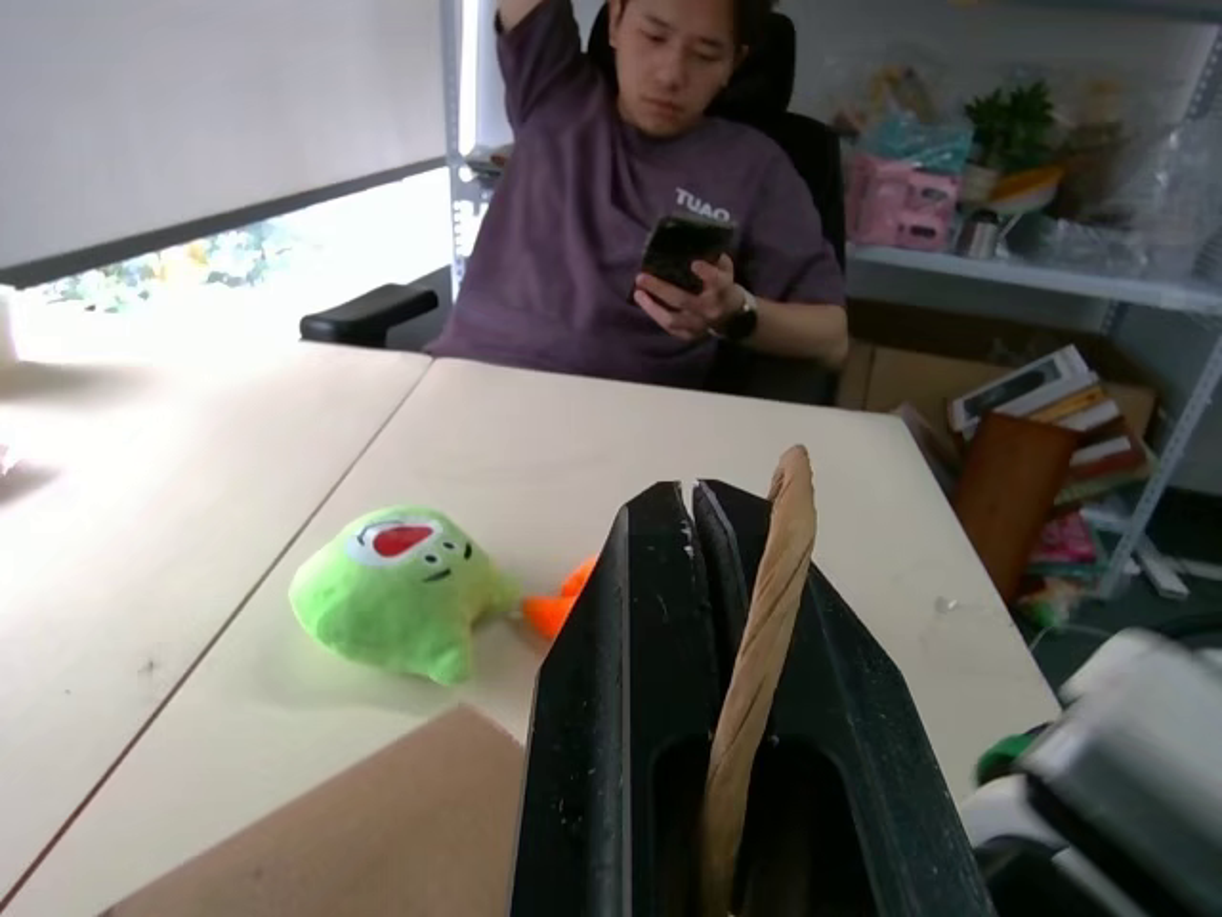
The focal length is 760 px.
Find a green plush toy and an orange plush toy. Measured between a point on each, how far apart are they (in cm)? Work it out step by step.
Green plush toy: at (392, 597), depth ≈ 31.7 cm
Orange plush toy: at (545, 612), depth ≈ 36.8 cm
Difference across the image ≈ 6.2 cm
Depth difference = 36.8 − 31.7 = 5.1 cm
Distance = √(difference across the image² + depth difference²) = √(6.2² + 5.1²) = 8.0 cm
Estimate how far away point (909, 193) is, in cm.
146.3
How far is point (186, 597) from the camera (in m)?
0.371
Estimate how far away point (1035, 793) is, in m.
0.123
